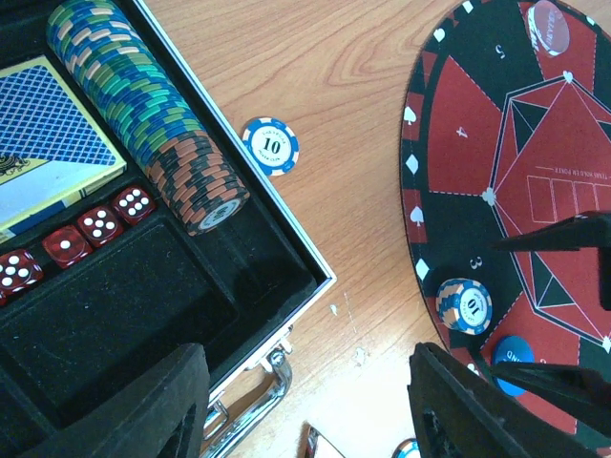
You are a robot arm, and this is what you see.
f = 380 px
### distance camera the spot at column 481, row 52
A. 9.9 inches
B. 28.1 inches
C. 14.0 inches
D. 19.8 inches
C

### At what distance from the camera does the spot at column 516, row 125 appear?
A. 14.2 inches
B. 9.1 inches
A

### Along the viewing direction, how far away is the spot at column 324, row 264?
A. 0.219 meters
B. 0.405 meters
A

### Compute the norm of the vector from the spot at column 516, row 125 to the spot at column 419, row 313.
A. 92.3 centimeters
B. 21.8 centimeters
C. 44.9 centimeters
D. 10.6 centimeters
B

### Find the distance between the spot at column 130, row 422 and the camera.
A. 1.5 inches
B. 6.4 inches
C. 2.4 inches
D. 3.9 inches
C

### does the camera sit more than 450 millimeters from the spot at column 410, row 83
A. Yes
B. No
B

